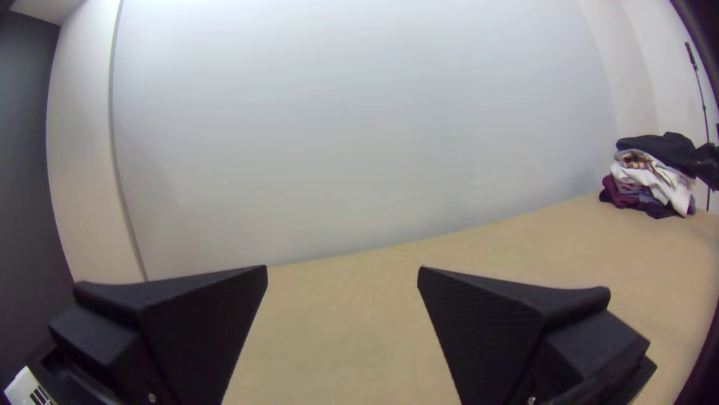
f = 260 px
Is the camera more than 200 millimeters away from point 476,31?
yes

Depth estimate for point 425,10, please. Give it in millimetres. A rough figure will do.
~489 millimeters

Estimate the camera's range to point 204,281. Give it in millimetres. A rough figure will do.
~67 millimeters

